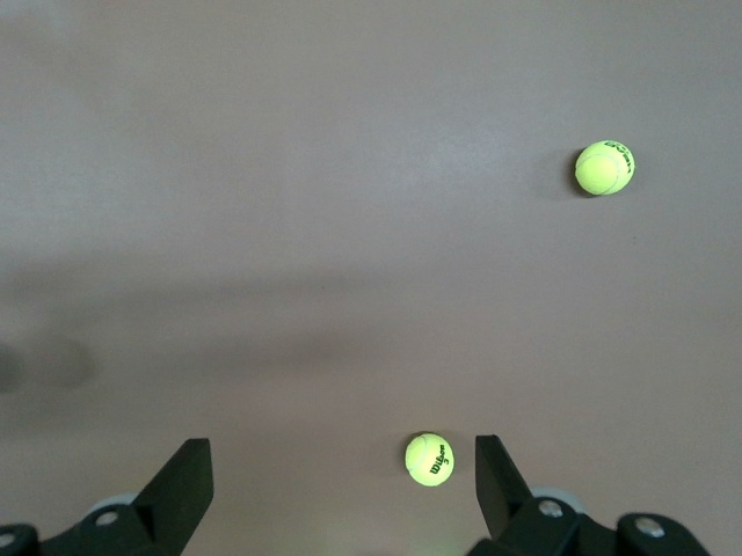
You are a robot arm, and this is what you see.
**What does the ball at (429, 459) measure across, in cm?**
My estimate is 6.7cm.

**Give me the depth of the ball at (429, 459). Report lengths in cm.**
It's roughly 60.3cm from the lens.

